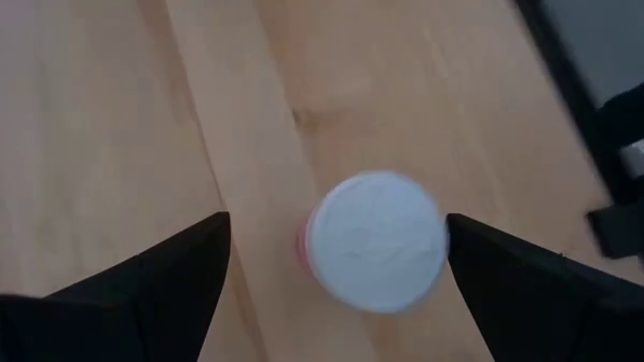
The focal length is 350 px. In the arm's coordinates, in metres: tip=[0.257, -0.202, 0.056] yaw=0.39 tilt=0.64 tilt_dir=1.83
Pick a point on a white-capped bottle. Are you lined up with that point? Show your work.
White-capped bottle: at (375, 241)
Going straight down, the gripper lands at: (344, 232)
Error right in the picture ~ 0.007 m
Error up in the picture ~ -0.004 m
Picture right, in the arm's axes = (cos(yaw), sin(yaw)) = (cos(0.39), sin(0.39)) = (0.925, 0.380)
Picture up, in the arm's axes = (-sin(yaw), cos(yaw)) = (-0.380, 0.925)
Move = error right * picture right + error up * picture up = 0.007 * (0.925, 0.380) + (-0.004) * (-0.380, 0.925) = (0.008, -0.001) m
New position = tip + move = (0.257, -0.202) + (0.008, -0.001) = (0.265, -0.203) m
Distance to move = sqrt(0.008**2 + (-0.001)**2) = 0.008 m
Lined up (within 0.02 m)? 0.008 < 0.02, so yes
